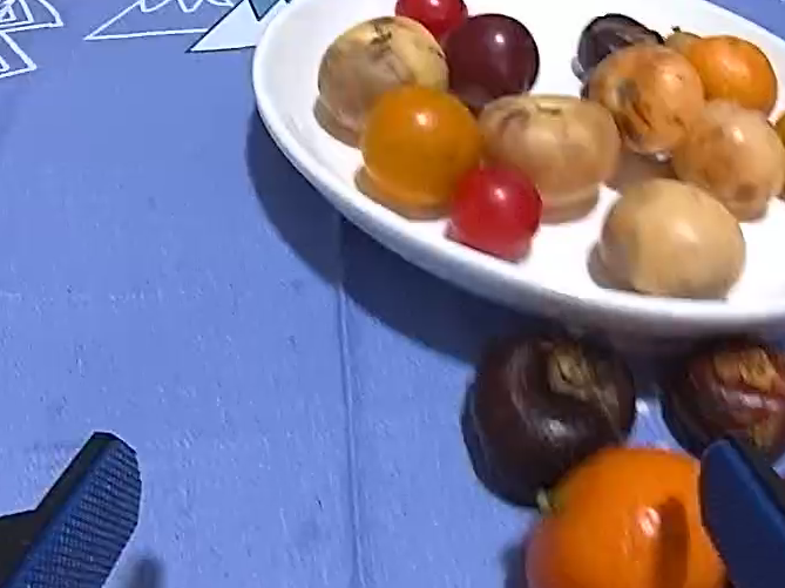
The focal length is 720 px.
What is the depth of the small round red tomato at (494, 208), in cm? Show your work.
True size ~ 2.6 cm
Edges: (454, 192), (537, 225)
Size in pixels = sqrt((537 - 454)**2 + (225 - 192)**2) = 89 px
Distance = focal length * true size / size in pixels = 720 * 2.6 / 89 = 21.0 cm
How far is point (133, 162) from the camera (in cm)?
25.8
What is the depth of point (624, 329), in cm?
18.1
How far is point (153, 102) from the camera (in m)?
0.290
